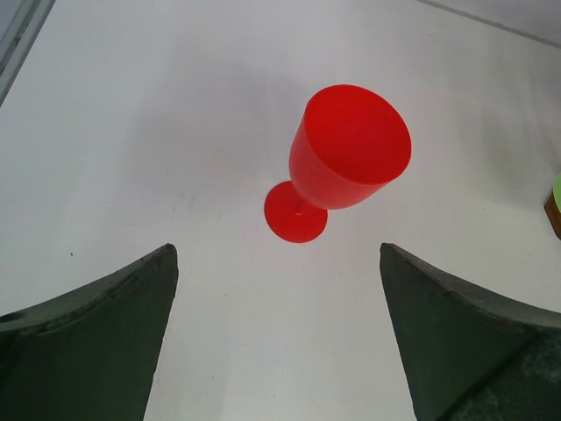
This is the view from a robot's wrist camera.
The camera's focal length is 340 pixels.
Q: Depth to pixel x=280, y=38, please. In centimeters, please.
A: 47.5
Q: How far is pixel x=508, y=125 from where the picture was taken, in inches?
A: 20.6
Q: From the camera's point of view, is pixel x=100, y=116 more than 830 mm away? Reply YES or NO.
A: NO
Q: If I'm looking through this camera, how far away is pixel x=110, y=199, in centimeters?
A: 35.2
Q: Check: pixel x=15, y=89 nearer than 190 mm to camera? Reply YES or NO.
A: NO
